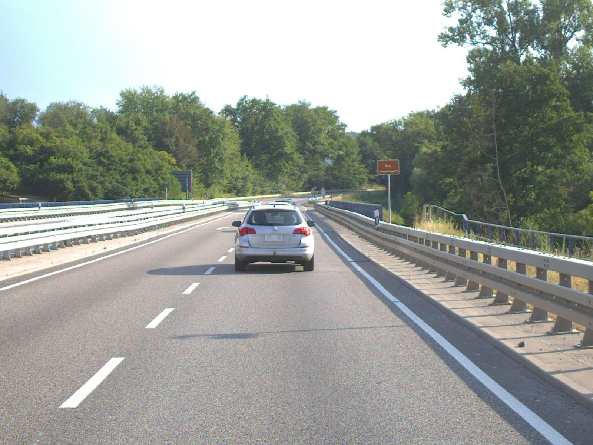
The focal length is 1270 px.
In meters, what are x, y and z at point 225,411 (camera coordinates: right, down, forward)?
(-0.56, 1.48, 10.01)

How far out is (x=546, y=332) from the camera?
14974 mm

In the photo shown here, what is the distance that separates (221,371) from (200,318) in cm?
564

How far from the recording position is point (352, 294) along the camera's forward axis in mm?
22458

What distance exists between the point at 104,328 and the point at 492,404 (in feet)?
24.4

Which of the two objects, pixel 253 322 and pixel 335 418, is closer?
pixel 335 418

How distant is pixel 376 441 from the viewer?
8632 millimetres

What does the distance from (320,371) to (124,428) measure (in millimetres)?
3469

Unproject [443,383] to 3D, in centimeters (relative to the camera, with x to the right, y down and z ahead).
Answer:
(133, 145, 1150)

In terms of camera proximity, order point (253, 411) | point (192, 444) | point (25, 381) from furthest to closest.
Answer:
point (25, 381) → point (253, 411) → point (192, 444)

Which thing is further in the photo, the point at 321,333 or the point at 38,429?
the point at 321,333

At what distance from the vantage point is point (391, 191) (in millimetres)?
53136

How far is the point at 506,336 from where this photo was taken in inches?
580

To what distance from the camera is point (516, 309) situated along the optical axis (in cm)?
1778

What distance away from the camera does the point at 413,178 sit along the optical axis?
53262 millimetres

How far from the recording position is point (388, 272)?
29.5 metres

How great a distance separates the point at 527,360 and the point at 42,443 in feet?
18.6

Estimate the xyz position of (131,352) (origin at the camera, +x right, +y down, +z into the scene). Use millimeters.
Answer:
(-1798, 1406, 13866)

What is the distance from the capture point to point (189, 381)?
11.7 metres

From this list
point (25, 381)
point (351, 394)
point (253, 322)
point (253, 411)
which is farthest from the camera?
point (253, 322)

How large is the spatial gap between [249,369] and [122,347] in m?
2.50

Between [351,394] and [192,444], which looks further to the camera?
[351,394]

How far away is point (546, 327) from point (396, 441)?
681cm
